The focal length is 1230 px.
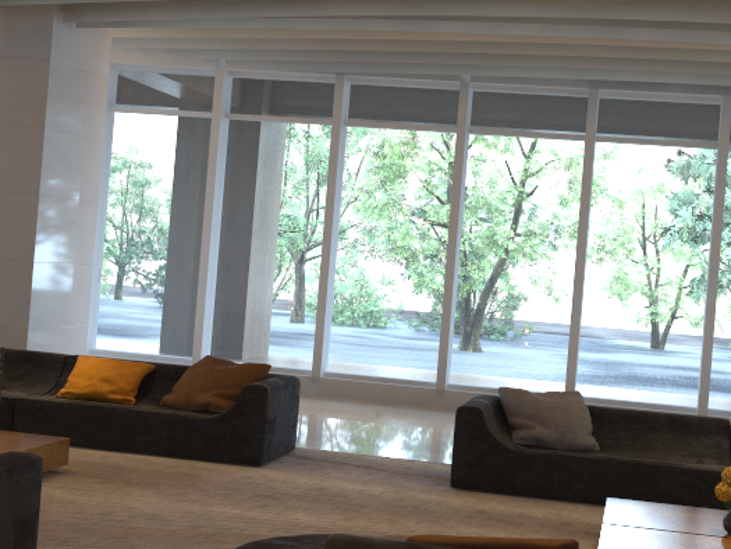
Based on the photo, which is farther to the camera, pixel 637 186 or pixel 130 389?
pixel 637 186

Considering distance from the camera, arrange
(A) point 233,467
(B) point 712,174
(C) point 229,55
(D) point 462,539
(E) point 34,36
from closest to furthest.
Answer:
(D) point 462,539 < (A) point 233,467 < (E) point 34,36 < (B) point 712,174 < (C) point 229,55

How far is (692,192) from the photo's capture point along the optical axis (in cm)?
1284

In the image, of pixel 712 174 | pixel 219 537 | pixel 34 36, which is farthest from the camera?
pixel 712 174

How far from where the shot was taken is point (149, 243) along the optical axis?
558 inches

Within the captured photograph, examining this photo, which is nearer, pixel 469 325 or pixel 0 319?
pixel 0 319

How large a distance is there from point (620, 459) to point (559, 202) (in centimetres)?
537

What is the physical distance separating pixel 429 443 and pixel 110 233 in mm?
5461

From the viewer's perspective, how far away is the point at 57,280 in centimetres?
1208

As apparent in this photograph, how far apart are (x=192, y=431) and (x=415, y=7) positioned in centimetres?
378

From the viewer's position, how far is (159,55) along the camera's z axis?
1394 centimetres

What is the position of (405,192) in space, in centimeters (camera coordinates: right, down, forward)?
(45, -89, 1353)

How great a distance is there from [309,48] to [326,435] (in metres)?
4.46

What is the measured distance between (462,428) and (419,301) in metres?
5.21

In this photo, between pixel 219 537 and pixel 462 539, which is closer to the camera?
pixel 462 539

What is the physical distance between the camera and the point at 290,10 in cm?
1037

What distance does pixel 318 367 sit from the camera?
13508 millimetres

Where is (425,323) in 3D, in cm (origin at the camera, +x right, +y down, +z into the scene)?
(66, 54, 1347)

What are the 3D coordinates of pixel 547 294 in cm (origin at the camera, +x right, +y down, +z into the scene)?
(196, 22, 1317)

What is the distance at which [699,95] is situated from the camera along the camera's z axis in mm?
12666

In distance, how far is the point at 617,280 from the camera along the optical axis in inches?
512

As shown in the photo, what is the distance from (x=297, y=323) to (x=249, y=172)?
70.3 inches

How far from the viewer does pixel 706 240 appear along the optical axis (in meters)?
12.8
